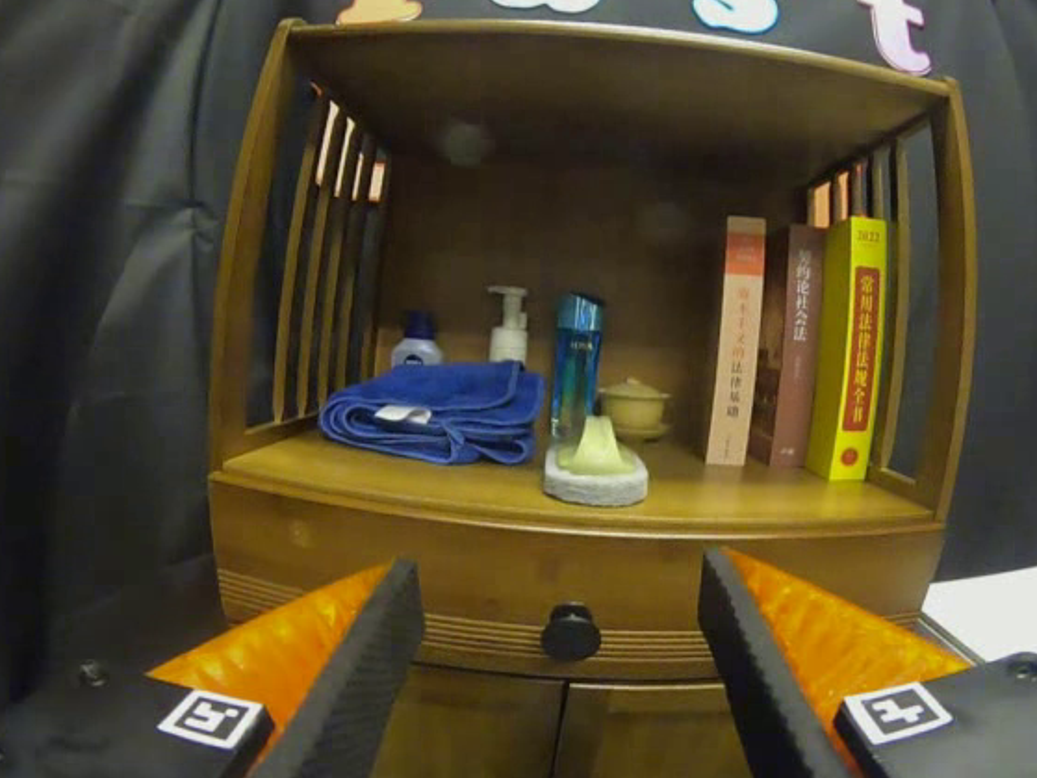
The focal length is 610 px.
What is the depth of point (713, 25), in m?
1.110
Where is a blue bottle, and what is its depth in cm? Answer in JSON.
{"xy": [577, 314], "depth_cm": 69.4}
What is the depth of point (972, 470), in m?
1.050
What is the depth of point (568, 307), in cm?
69.9
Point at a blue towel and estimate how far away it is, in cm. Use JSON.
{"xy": [470, 398], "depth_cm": 54.2}
